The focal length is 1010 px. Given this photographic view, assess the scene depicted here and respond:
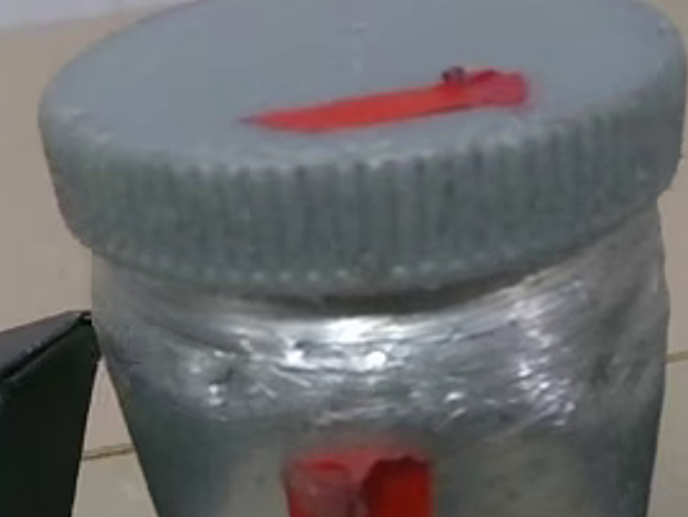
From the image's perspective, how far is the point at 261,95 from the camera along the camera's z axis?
0.230 feet

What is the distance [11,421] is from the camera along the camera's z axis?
0.241ft

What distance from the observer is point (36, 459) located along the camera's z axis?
0.08m

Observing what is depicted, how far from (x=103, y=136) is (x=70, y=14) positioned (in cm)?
47.6

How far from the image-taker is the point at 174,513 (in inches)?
3.18

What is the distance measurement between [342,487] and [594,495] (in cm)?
3.2

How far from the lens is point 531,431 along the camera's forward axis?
71 mm

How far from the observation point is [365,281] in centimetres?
6.1

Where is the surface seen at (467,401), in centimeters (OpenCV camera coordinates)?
(0.8, 0.9, 6.6)

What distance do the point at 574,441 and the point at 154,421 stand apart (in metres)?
0.03

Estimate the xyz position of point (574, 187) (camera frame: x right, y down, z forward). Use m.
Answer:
(0.015, -0.005, 0.065)

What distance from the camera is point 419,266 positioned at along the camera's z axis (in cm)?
6.0

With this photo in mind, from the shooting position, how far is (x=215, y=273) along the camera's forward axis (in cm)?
6.3

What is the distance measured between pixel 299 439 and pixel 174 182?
1.9 centimetres
